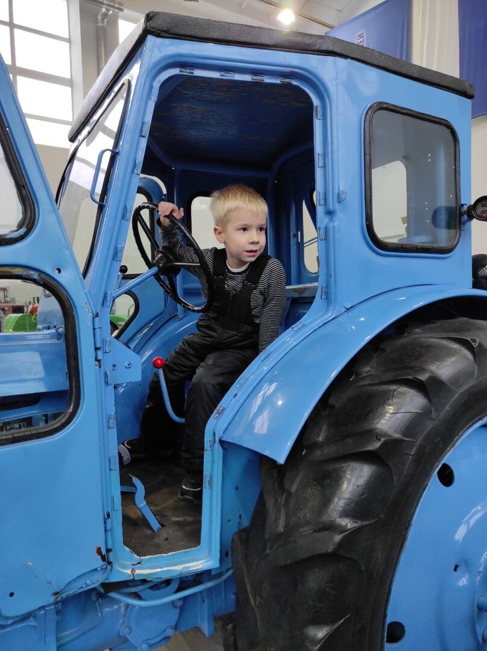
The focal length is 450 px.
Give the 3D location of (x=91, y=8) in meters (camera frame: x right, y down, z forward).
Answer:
(-2.79, -5.81, 8.32)

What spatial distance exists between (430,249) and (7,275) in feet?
4.08

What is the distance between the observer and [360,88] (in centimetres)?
134

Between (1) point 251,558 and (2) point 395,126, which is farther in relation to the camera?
(2) point 395,126

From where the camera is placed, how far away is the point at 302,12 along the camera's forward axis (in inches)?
304

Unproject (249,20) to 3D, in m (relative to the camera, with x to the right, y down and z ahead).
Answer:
(0.11, -5.66, 8.45)

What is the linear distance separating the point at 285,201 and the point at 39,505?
2104mm

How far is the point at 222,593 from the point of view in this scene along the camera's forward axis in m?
1.39

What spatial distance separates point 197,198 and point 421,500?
201 cm

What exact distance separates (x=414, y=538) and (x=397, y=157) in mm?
1146

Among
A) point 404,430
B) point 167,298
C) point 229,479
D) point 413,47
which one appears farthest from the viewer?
point 413,47

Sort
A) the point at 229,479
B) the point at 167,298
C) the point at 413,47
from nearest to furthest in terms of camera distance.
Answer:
the point at 229,479 → the point at 167,298 → the point at 413,47

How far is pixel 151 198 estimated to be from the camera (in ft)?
8.07

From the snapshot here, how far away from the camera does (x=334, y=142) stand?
130cm

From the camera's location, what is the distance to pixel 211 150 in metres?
2.32

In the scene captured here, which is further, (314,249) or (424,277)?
(314,249)

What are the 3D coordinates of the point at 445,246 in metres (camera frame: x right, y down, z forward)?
(0.68, -0.27, 1.54)

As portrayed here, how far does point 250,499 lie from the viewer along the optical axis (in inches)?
52.6

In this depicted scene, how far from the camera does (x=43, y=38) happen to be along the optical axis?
8531mm

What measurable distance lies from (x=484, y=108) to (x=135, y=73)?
17.6 ft

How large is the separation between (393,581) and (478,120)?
6078 millimetres

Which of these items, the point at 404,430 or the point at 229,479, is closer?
the point at 404,430

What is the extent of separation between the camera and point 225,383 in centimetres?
163
